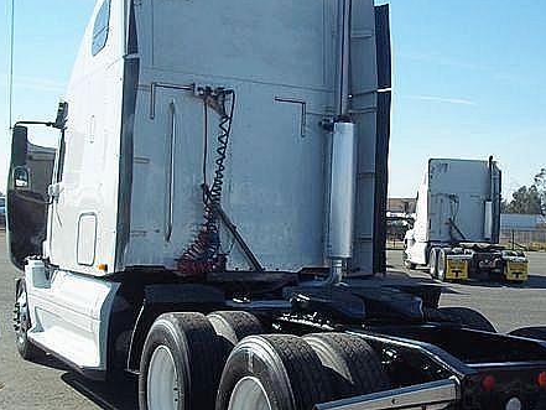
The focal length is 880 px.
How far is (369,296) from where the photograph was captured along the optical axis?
6.61 m

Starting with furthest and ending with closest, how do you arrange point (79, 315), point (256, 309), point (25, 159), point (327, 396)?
point (25, 159), point (79, 315), point (256, 309), point (327, 396)

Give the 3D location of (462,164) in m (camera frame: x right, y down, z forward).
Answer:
(5.73, -1.24, 26.36)

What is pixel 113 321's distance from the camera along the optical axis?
7209 mm

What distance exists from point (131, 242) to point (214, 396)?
1.98 meters

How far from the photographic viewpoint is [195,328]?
19.4 feet

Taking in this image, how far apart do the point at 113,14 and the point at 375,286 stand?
3.22m

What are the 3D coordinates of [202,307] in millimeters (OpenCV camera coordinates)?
(-562, 820, 7036)

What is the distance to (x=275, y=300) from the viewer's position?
7144 millimetres

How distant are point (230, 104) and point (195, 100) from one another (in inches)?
12.6

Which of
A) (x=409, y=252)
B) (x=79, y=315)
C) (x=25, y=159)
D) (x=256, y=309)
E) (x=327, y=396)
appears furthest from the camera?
(x=409, y=252)

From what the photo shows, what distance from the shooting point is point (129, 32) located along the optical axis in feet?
23.9

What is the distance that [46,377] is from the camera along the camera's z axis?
9167 mm

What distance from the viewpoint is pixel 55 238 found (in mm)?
9390

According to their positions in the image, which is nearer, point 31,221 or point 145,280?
point 145,280

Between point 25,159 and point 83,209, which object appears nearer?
point 83,209

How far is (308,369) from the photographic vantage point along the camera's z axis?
4645mm

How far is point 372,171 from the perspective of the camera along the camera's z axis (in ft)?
25.7

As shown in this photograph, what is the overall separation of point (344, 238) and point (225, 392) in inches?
107

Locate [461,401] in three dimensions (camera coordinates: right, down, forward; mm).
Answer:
(958, 1003, 4429)

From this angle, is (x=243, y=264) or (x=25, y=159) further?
(x=25, y=159)

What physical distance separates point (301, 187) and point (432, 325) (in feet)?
6.88

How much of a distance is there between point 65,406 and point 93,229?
1581mm
